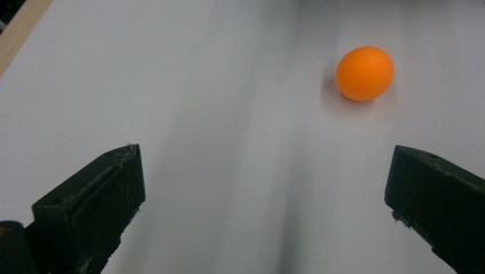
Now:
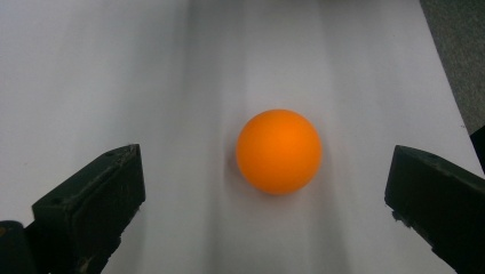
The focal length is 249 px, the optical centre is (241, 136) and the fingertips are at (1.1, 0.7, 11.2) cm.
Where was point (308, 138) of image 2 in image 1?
[384, 64]
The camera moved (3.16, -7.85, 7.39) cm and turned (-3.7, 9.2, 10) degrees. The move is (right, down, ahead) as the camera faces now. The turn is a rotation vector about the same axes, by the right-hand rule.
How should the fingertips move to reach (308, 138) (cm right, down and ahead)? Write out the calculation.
Same point in image 1: (384, 64)
Lens distortion: small
With the camera's turn undone = (384, 64) rotated by (3.7, -9.2, -10) degrees = (323, 33)
Shift in y = 33 - 138 = -105 px
Pixels from centre = 33 - 136 = -103 px
Depth = (focal length · move down - pixels from centre · move ahead) / shift = (249 · (-7.85) - (-103) · 7.39) / (-105) = (-1954.65 - (-761.17)) / (-105) = -1193.48 / (-105) = 11.4 cm
Right of the camera = (x - centre x) · depth / focal length = (308 - 241) · 11.4 / 249 = 3.1 cm
Down from the camera = (y - centre y) · depth / focal length = (138 - 136) · 11.4 / 249 = 0.1 cm
Offset = (right, down, depth) - fingertips = (3.1, 0.1, 11.4) - (1.1, 0.7, 11.2) = (2.0, -0.6, 0.2) cm
Would closing now pinch that exact spot? yes
